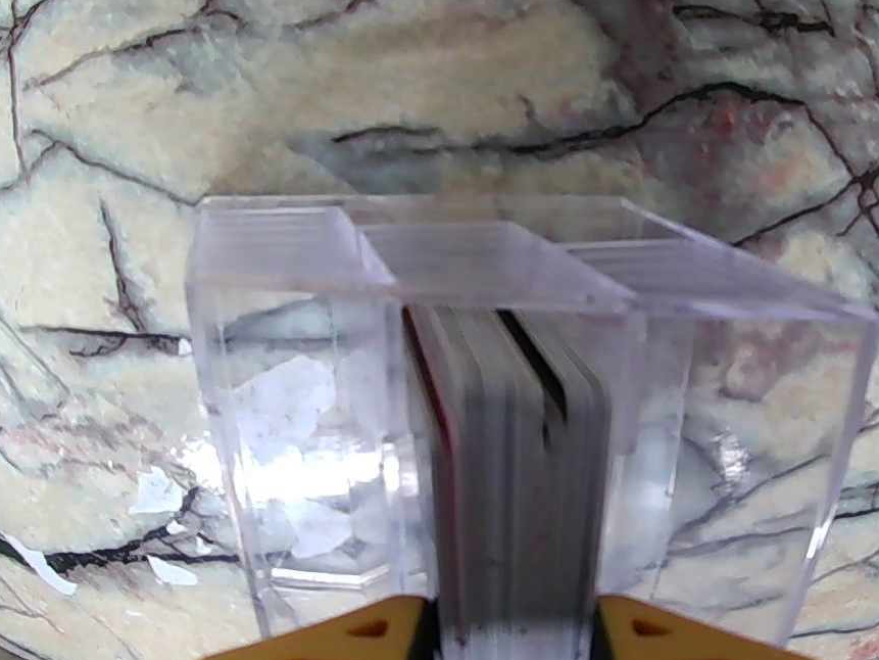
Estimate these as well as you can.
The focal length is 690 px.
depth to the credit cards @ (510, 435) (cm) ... 7
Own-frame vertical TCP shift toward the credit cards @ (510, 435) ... up
